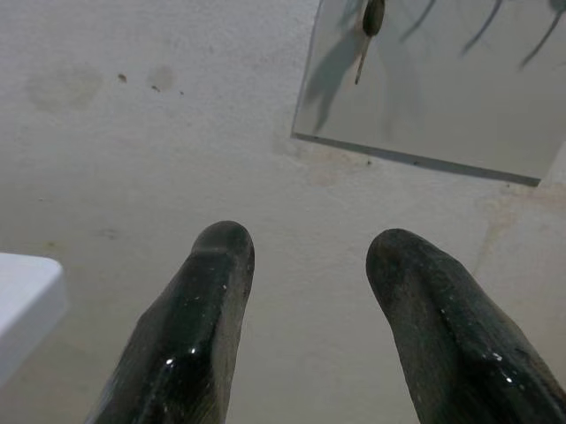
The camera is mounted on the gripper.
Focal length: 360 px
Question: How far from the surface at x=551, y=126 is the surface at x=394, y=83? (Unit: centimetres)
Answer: 18 centimetres

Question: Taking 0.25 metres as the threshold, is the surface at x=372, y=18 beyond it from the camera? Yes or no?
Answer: yes

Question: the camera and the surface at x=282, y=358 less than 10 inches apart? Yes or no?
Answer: no

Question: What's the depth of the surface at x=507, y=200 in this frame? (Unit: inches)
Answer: 16 inches

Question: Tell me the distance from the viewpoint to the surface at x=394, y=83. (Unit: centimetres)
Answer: 36 centimetres

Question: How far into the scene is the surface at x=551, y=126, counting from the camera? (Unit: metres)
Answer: 0.38 metres

